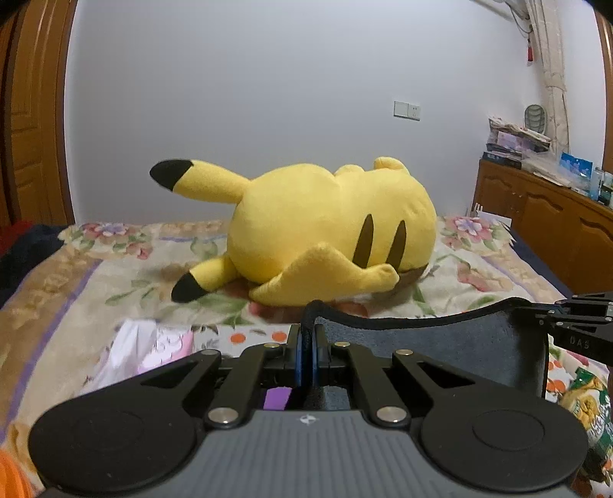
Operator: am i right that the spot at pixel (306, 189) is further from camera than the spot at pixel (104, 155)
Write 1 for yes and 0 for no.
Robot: 0
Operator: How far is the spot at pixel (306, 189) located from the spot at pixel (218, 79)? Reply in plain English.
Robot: roughly 117.0 centimeters
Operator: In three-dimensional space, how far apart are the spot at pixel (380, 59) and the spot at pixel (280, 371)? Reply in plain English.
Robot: Around 165.7 centimeters, point to point.
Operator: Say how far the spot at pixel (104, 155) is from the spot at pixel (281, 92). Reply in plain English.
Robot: I get 103.5 centimeters.
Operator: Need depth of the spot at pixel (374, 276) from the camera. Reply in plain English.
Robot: Roughly 43.1 centimeters from the viewpoint.
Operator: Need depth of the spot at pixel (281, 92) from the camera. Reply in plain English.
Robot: Somewhere near 124.5 centimeters.
